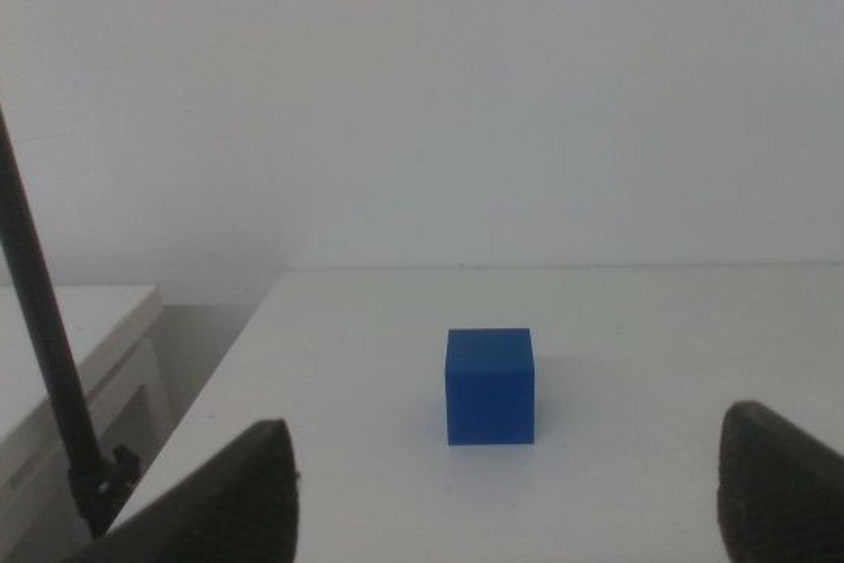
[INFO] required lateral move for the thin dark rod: left
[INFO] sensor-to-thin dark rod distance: 40 centimetres
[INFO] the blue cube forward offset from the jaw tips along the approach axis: 27 centimetres
